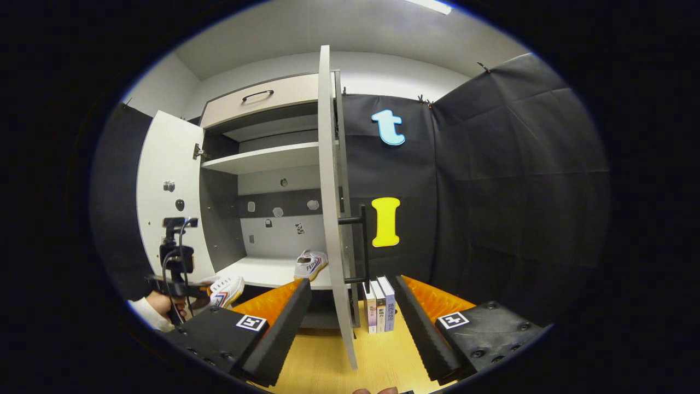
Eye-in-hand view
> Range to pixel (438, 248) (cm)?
It's 102.9 cm away.
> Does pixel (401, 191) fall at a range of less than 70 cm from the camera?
No.
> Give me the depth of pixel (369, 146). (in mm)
The camera is 985 mm from pixel (369, 146).
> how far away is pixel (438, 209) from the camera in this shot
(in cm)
Its depth is about 105.5 cm.
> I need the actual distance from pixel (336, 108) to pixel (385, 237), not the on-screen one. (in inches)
Looks like 32.7 in.
